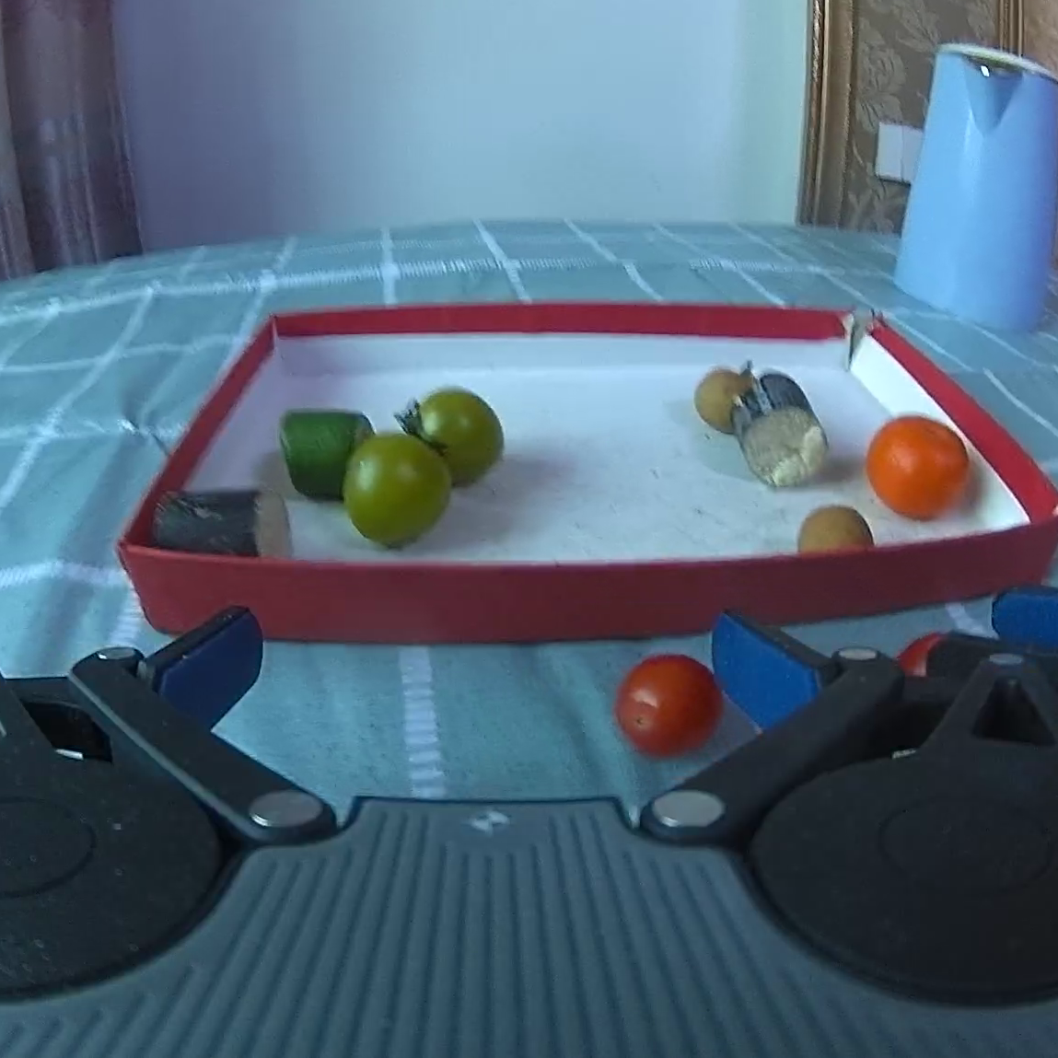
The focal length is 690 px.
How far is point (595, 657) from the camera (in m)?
0.185
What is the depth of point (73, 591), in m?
0.200
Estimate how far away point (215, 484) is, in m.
0.243
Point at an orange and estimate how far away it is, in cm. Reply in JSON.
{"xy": [913, 459], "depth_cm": 22.2}
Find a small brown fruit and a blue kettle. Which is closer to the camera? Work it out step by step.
Small brown fruit: at (715, 401), depth ≈ 27.9 cm
Blue kettle: at (975, 255), depth ≈ 43.7 cm
Comparison: 27.9 < 43.7
Answer: small brown fruit
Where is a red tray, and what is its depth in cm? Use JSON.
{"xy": [622, 521], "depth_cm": 23.7}
